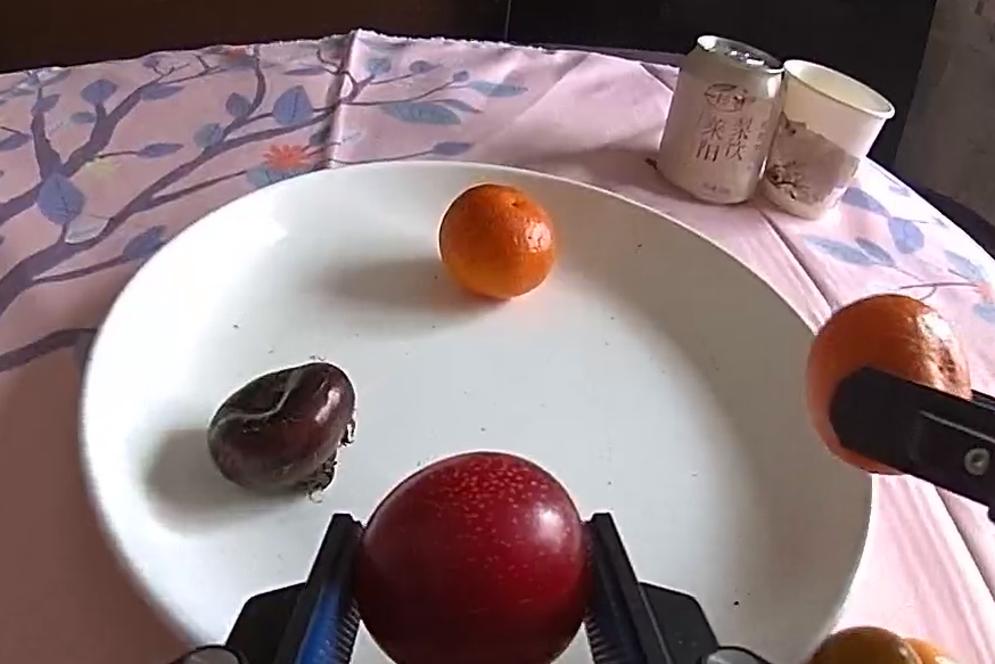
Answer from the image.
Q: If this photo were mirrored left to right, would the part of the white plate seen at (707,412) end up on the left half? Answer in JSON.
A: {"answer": "yes"}
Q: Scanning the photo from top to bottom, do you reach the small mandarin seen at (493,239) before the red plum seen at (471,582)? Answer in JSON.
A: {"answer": "yes"}
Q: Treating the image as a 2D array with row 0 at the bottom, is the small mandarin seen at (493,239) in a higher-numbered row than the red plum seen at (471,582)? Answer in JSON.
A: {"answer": "yes"}
